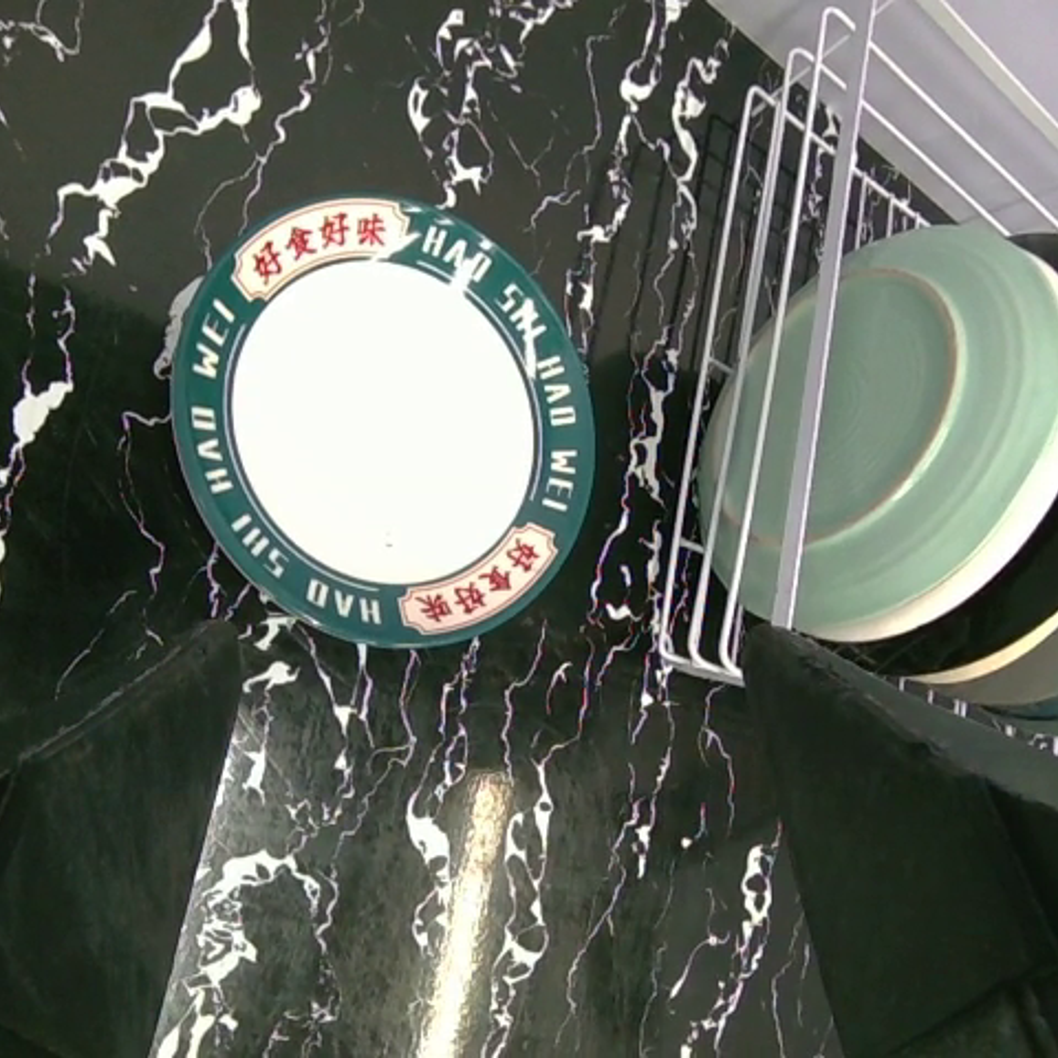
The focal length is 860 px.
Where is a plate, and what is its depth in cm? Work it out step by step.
Location: (386, 428)
Edges: (355, 197), (411, 646)
Apparent size = √((411 − 355)² + (646 − 197)²) = 452 px
True size ≈ 19.6 cm
Distance = focal length × true size ÷ apparent size = 860 × 19.6 ÷ 452 = 37.3 cm
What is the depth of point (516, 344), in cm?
42.2
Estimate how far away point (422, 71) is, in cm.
42.4
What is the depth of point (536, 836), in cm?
41.7
